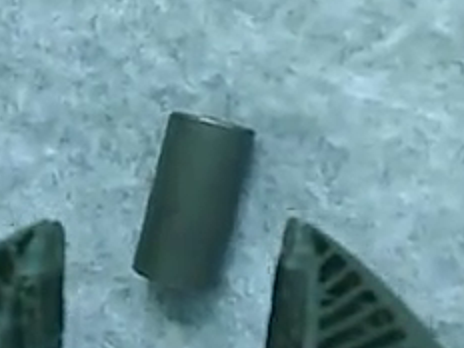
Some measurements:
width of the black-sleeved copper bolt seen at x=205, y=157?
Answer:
1.8 centimeters
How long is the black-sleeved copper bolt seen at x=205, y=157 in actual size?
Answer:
3.5 centimeters
